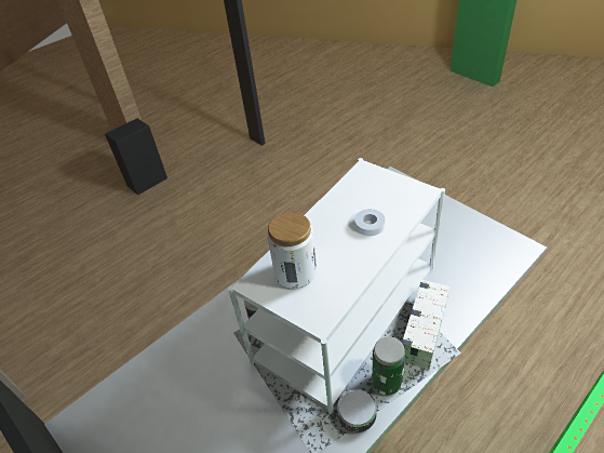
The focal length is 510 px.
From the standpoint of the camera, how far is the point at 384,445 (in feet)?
6.359

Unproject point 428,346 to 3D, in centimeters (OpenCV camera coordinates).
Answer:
(28.5, 27.1, 112.8)

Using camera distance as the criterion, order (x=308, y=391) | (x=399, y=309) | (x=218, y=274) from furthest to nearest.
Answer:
(x=218, y=274) > (x=399, y=309) > (x=308, y=391)

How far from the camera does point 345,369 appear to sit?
1.170 m

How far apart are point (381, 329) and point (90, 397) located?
0.698m

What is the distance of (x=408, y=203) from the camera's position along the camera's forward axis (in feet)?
3.802

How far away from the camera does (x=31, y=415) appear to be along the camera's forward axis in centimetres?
108.5

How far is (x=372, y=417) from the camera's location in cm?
106.3

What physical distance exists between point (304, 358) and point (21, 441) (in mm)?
503

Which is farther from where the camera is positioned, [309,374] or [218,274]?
[218,274]

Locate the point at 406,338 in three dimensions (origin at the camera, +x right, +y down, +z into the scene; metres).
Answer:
(0.240, 0.258, 1.147)

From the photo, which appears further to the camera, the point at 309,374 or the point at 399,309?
the point at 399,309

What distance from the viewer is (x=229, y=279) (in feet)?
8.561

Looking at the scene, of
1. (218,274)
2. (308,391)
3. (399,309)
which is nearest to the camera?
(308,391)

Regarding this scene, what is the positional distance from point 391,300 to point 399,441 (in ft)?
3.036

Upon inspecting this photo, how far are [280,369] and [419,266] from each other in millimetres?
469

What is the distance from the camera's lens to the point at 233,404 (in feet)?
3.779

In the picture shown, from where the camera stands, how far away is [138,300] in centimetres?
256.7

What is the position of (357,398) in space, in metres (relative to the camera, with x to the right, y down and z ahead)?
(0.120, 0.374, 1.096)

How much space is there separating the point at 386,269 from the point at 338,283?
22.6cm

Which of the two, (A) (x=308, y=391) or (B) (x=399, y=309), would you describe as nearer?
(A) (x=308, y=391)

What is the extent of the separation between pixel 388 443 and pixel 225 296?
101.9 cm

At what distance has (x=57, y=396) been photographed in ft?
7.313
